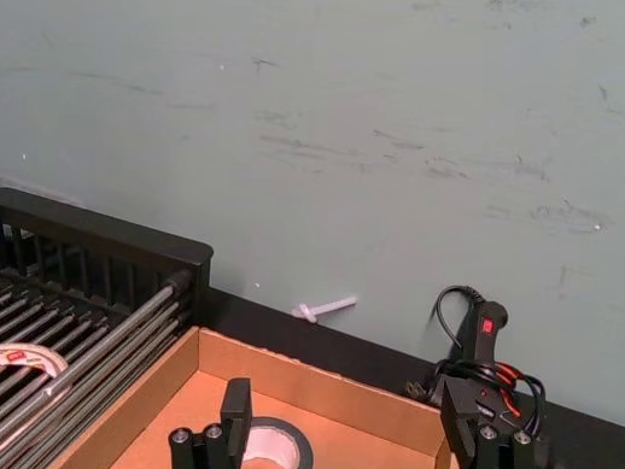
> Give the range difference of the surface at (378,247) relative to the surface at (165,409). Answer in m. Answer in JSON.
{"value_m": 0.076}
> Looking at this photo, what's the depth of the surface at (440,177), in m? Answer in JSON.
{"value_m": 0.370}
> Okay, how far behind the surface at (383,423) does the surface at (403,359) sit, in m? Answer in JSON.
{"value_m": 0.089}
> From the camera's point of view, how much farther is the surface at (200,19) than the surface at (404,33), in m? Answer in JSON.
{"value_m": 0.055}
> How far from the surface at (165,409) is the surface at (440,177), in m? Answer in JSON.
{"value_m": 0.267}
